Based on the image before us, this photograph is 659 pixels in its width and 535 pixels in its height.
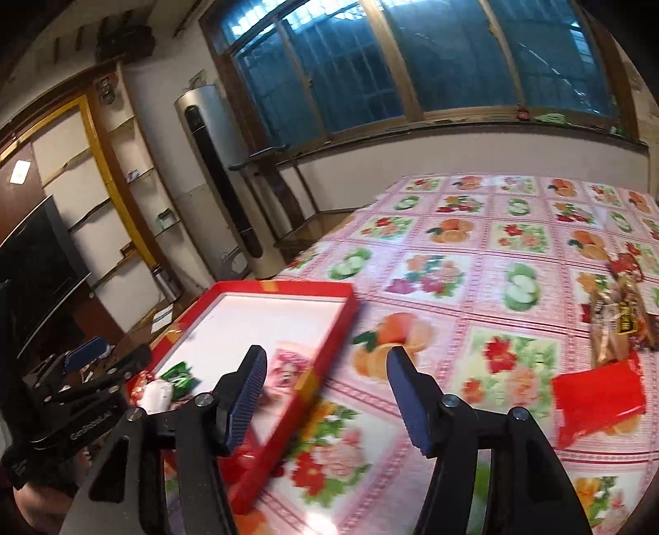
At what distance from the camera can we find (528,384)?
14.5cm

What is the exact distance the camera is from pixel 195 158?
171.4cm

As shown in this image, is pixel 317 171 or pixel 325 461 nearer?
pixel 325 461

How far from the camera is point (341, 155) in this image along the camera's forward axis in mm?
1461

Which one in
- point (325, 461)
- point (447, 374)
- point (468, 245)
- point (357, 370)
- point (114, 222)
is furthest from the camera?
point (114, 222)

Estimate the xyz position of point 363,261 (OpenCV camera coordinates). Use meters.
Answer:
(0.057, -0.035, 0.383)

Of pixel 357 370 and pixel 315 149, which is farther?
pixel 315 149

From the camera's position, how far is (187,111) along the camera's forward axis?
1305 millimetres

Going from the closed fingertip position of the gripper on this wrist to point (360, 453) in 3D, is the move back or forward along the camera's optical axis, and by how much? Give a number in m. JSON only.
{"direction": "forward", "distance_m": 0.031}

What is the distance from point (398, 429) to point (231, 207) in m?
1.874

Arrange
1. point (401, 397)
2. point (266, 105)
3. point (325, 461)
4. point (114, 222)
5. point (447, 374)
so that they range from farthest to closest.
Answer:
point (266, 105) > point (114, 222) > point (447, 374) > point (325, 461) > point (401, 397)

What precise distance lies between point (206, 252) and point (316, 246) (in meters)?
1.814

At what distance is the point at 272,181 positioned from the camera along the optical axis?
134.5 centimetres

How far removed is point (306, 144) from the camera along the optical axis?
5.523 ft

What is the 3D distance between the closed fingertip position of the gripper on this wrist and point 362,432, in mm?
98

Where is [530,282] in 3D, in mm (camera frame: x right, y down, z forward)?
(239, -2, 224)

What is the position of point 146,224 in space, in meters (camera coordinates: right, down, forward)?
(-1.332, -0.438, 1.493)

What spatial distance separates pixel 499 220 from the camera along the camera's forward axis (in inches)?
13.65

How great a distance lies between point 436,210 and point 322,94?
1512 mm

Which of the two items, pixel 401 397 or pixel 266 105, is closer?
pixel 401 397

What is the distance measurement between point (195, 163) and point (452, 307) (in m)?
2.179

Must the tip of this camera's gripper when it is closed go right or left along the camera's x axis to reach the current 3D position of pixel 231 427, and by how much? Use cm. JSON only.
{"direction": "left", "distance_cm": 3.2}

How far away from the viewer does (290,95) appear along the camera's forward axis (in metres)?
1.506

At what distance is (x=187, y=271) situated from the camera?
6.111 ft

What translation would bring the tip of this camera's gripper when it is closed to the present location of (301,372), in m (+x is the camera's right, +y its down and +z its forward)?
(-0.022, 0.040, 0.081)

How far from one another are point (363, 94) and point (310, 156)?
1.879ft

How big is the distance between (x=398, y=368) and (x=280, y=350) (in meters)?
0.158
